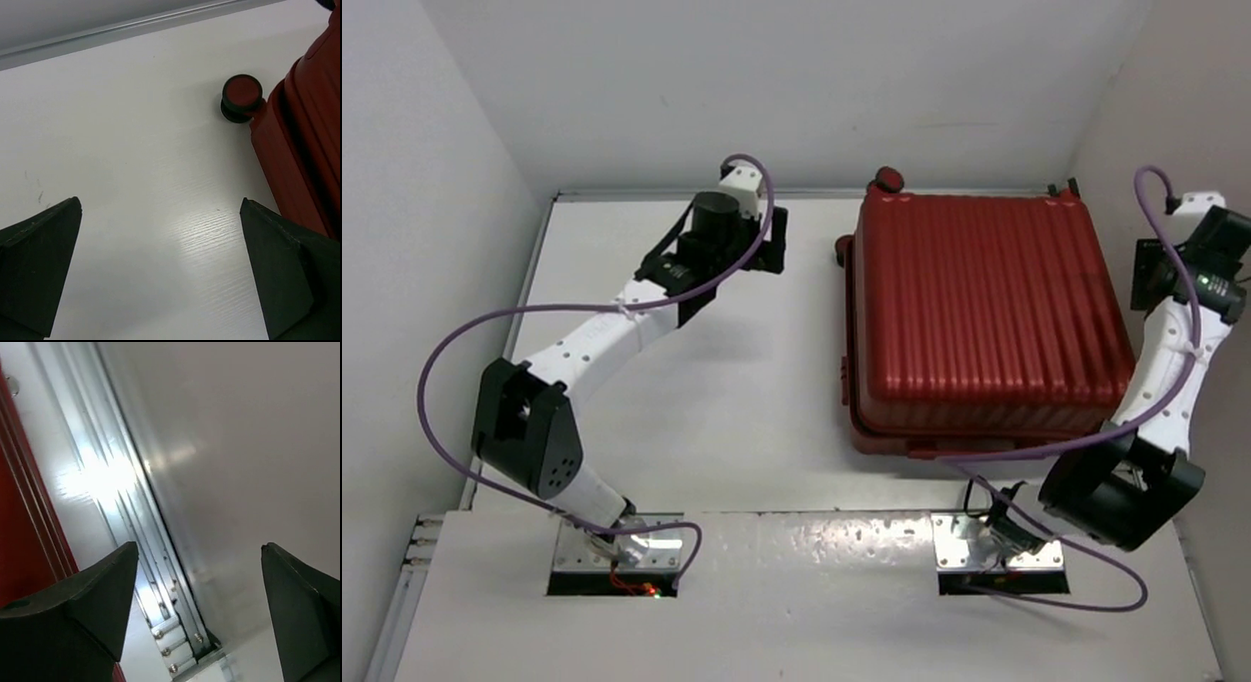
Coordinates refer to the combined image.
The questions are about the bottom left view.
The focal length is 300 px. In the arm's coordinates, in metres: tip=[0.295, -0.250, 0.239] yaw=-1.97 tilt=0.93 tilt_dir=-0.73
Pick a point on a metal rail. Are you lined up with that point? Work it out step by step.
Metal rail: pixel (120, 517)
Spot straight below the gripper: (122, 524)
Error right in the image ≈ -0.002 m
Error up in the image ≈ 0.008 m
Image right, in the arm's axes = (cos(yaw), sin(yaw)) = (cos(-1.97), sin(-1.97)) = (-0.389, -0.921)
Image up, in the arm's axes = (-sin(yaw), cos(yaw)) = (0.921, -0.389)
Move = error right × image right + error up × image up = -0.002 × (-0.389, -0.921) + 0.008 × (0.921, -0.389) = (0.008, -0.001) m
New position = tip + move = (0.295, -0.250) + (0.008, -0.001) = (0.303, -0.251) m
Length of the move = √(0.008² + (-0.001)²) = 0.008 m
Lined up (within 0.02 m)? 0.008 < 0.02, so yes
